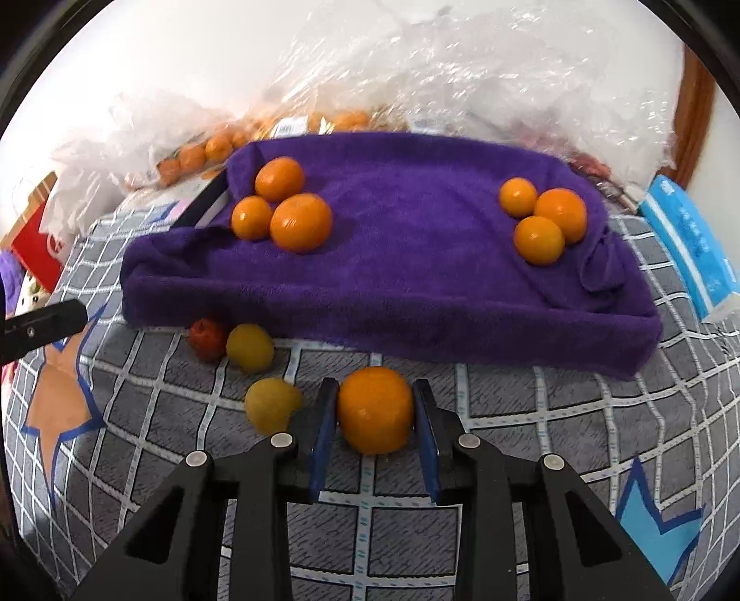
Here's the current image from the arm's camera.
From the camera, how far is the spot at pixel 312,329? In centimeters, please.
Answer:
13.5
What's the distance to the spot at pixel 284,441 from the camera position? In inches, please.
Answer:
3.0
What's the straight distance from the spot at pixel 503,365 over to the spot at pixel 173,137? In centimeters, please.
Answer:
39.4
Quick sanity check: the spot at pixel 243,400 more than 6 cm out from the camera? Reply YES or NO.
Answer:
YES
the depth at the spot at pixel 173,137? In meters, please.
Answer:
0.223
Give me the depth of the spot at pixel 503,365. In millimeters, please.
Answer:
131
